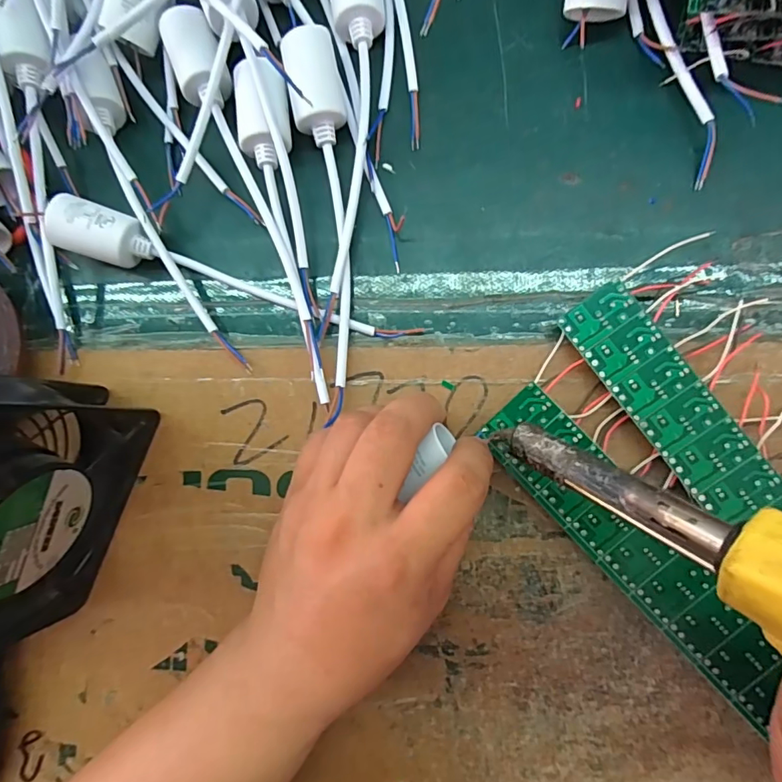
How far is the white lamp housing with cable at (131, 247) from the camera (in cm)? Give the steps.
Edge pixels: (45, 211), (416, 335)
Real span ≈ 20.9 cm
Span in the image = √((416 − 45)² + (335 − 211)²) = 391 px
Focal length ≈ 500 px
Depth = focal length × real span ÷ span in the image = 500 × 20.9 ÷ 391 = 26.7 cm
